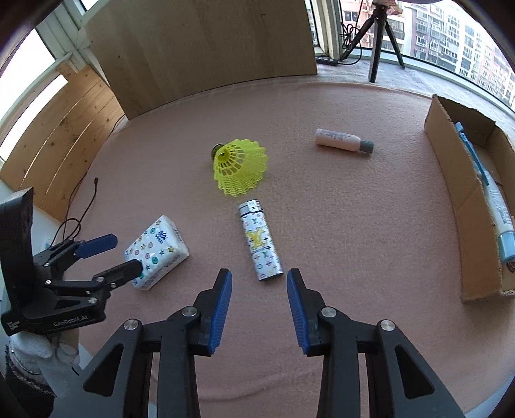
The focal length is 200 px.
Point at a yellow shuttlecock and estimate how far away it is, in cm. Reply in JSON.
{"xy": [238, 166], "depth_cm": 22.2}
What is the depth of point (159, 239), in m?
0.191
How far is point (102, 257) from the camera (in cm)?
24.6
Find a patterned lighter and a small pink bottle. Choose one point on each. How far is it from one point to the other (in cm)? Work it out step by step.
Patterned lighter: at (260, 240), depth: about 18.2 cm
Small pink bottle: at (343, 140), depth: about 20.1 cm
Difference across the image: about 14.6 cm
Depth difference = 20.1 - 18.2 = 1.9 cm
Distance = sqrt(difference across the image^2 + depth difference^2) = sqrt(14.6^2 + 1.9^2) = 14.7 cm
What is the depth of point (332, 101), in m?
0.258
